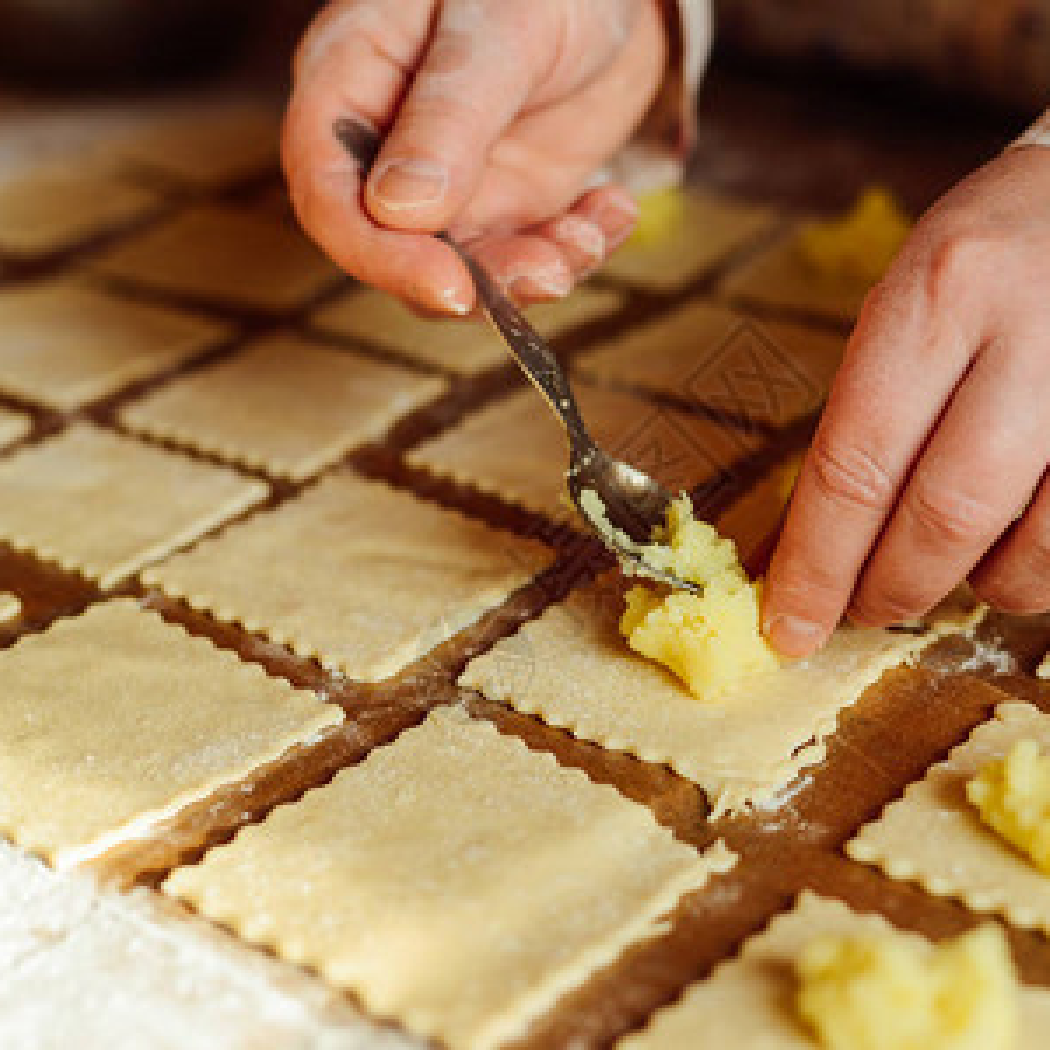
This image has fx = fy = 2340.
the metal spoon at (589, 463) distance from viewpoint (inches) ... 18
